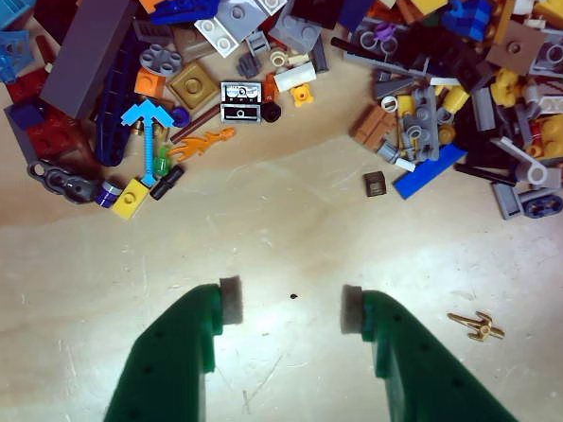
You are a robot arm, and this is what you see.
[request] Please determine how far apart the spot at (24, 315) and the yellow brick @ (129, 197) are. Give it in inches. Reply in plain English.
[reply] The vector from the spot at (24, 315) to the yellow brick @ (129, 197) has a length of 3.8 in.
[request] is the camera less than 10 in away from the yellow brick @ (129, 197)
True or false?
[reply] True.
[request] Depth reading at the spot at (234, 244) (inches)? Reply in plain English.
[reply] From the viewpoint of this photo, the spot at (234, 244) is 6.9 in away.
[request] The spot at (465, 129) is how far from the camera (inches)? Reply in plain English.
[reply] In camera coordinates, the spot at (465, 129) has a depth of 6.3 in.
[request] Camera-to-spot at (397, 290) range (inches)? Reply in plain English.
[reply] Along the camera's viewing axis, the spot at (397, 290) is 6.8 in out.
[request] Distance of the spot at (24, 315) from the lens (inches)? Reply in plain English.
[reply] The camera is separated from the spot at (24, 315) by 7.3 in.
